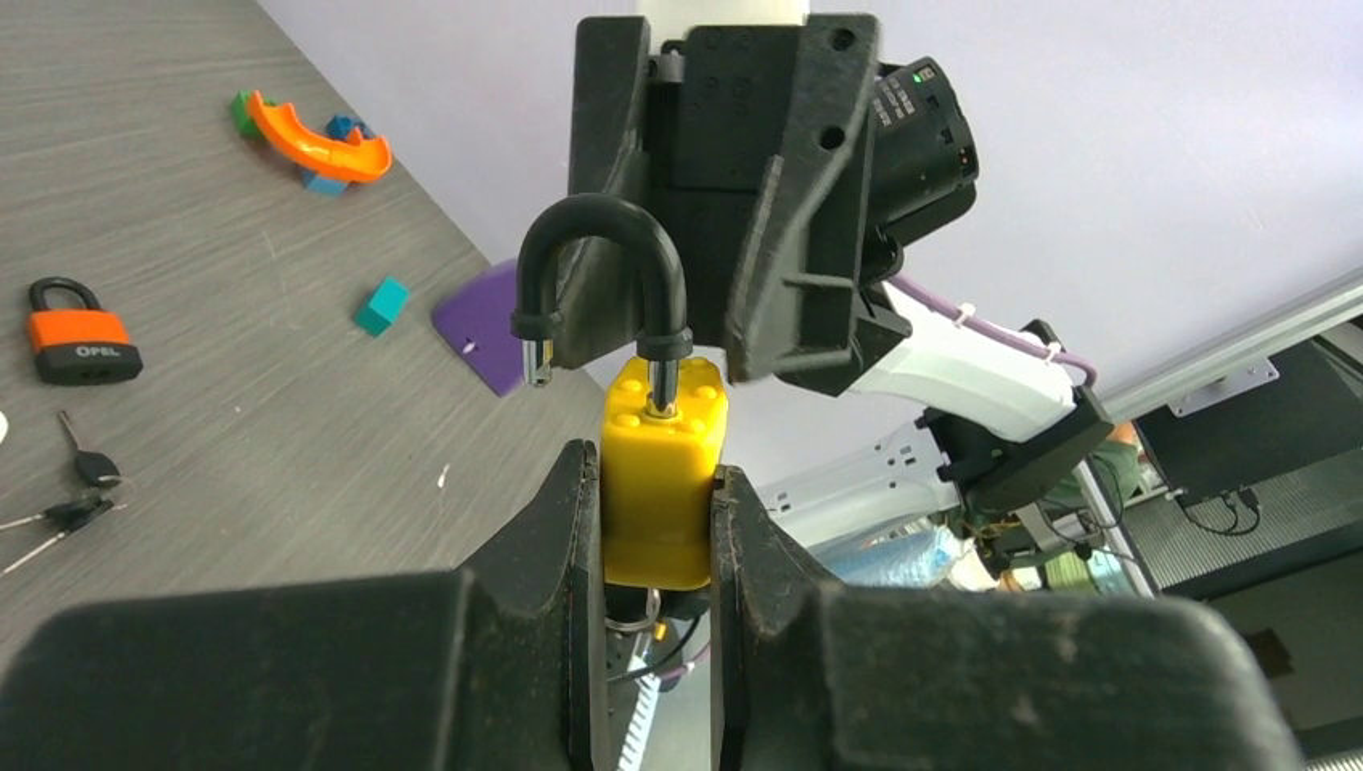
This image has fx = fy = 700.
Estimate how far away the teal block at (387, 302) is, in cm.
64.0
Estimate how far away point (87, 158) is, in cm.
48.8
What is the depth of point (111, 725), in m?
0.030
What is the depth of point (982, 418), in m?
0.460
